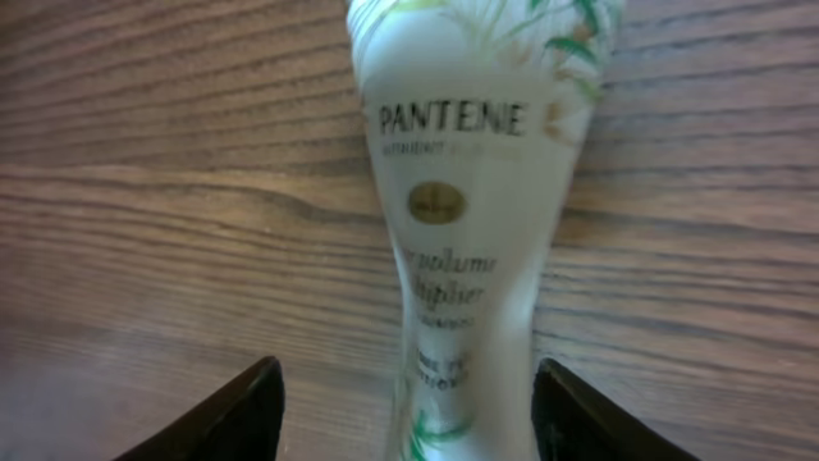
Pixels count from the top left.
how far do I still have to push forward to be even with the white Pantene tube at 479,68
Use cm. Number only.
1.4
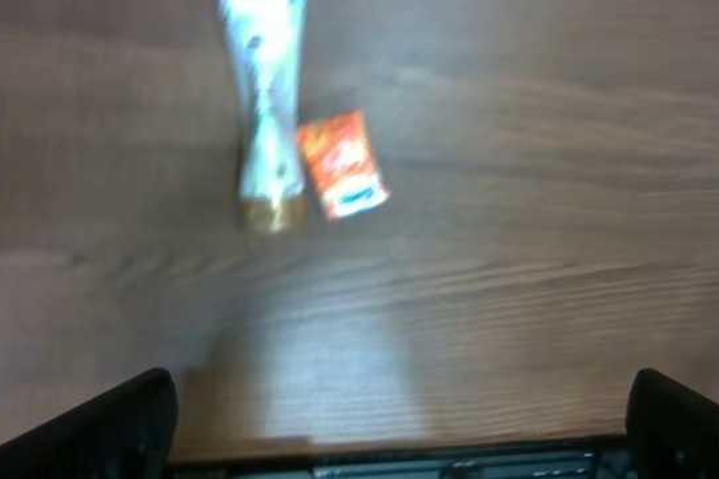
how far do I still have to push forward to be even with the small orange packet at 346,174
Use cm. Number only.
25.0
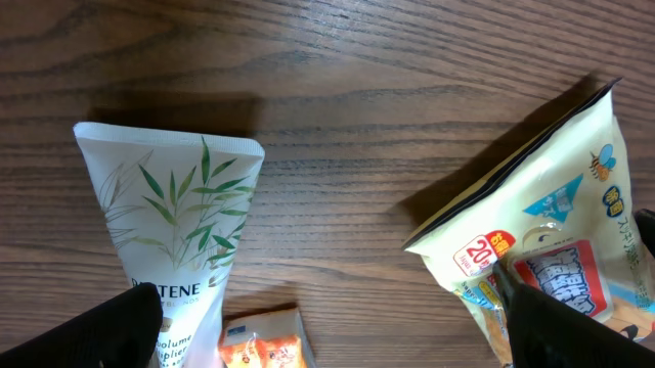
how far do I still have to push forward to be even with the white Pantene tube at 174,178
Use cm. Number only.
5.7
